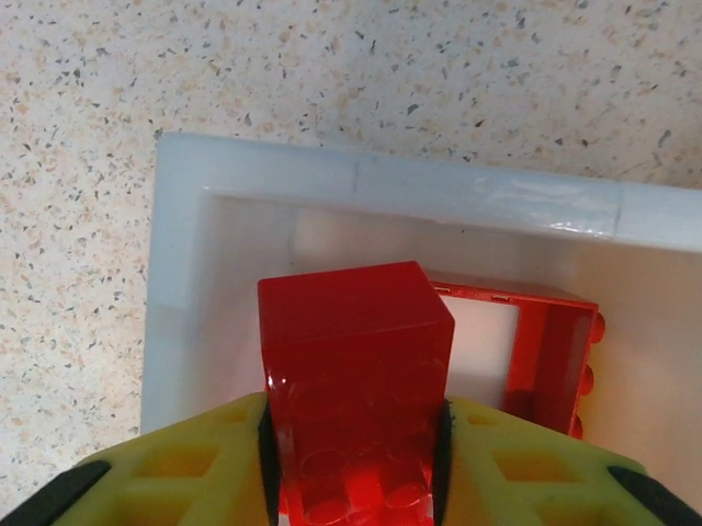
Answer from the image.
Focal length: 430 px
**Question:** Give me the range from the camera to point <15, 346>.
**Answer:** 16.7 cm

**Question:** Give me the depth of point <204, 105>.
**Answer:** 15.3 cm

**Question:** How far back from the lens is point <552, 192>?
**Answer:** 7.3 cm

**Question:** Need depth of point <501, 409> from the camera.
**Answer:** 15.2 cm

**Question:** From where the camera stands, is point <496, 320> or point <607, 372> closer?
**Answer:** point <607, 372>

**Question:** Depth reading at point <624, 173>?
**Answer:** 14.6 cm

